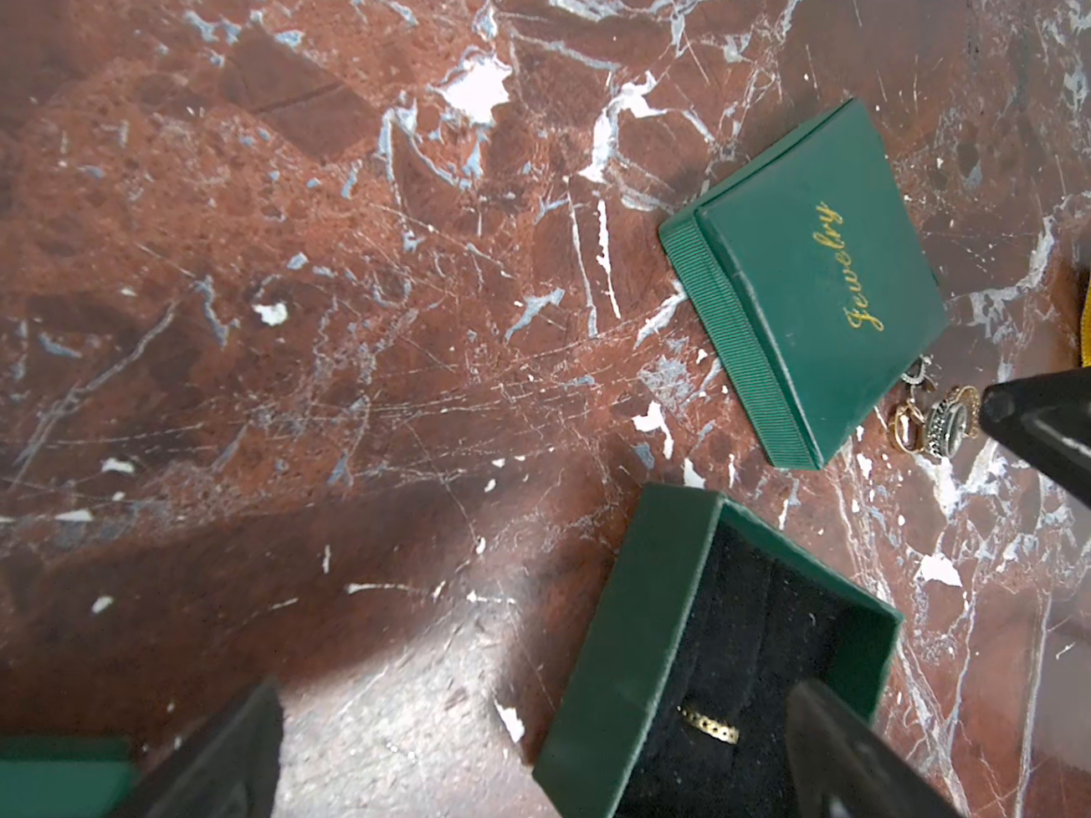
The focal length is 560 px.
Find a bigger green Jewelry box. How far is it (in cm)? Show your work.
Pixel: (796, 248)
Opposite edges: (755, 159), (876, 401)
Apparent size = √((876 − 755)² + (401 − 159)²) = 271 px
Actual size ≈ 8.3 cm
Distance from the camera = focal length × actual size ÷ apparent size = 560 × 8.3 ÷ 271 = 17.2 cm
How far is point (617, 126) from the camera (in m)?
0.172
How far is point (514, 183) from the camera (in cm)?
15.6
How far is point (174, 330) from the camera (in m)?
0.120
